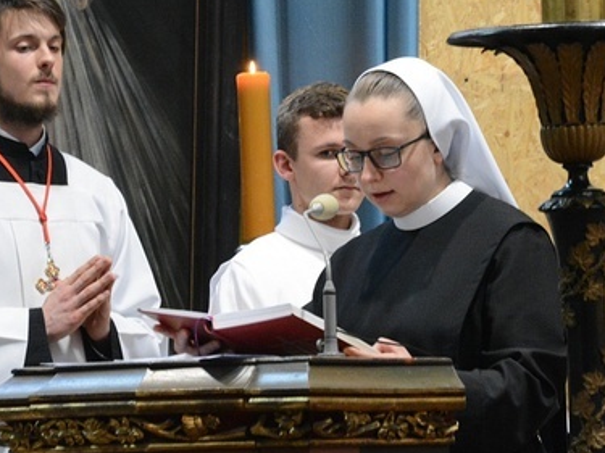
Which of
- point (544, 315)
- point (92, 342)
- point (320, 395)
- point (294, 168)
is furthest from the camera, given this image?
point (294, 168)

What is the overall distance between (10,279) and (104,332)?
0.35 m

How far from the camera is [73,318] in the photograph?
798cm

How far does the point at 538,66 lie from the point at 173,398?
722mm

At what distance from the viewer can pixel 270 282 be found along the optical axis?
9676 millimetres

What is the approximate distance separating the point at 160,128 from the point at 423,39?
92 cm

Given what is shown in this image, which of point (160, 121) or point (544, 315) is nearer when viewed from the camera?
point (544, 315)

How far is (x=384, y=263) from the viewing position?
6.64 meters

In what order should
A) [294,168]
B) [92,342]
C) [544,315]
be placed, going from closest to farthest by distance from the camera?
[544,315], [92,342], [294,168]

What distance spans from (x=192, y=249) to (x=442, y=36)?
108 centimetres

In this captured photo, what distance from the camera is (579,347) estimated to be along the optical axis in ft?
16.0

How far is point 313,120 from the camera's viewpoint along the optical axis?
9.62m

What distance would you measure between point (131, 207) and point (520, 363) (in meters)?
5.63

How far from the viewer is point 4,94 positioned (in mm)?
8675

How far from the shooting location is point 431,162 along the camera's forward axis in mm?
6544

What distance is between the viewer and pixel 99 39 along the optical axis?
1150 cm

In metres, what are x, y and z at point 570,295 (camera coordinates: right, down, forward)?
(0.38, 0.10, 4.89)

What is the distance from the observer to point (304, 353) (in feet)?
18.9

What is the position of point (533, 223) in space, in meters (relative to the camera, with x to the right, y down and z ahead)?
(0.42, -0.01, 6.28)

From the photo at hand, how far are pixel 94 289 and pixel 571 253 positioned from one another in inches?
125

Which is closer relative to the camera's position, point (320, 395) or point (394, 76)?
point (320, 395)

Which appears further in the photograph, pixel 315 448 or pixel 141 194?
pixel 141 194

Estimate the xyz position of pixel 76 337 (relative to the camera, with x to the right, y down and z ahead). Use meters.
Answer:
(-0.54, 0.27, 8.34)
